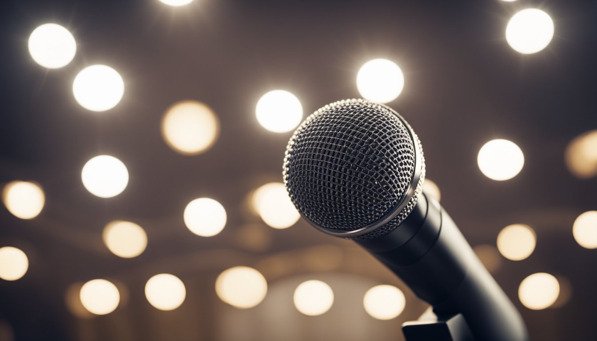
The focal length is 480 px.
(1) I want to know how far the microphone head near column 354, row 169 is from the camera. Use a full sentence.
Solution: The camera sees the microphone head near column 354, row 169 at a depth of 0.170 metres.
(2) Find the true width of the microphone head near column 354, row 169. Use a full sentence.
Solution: Width-wise, the microphone head near column 354, row 169 comes in at 0.051 metres.
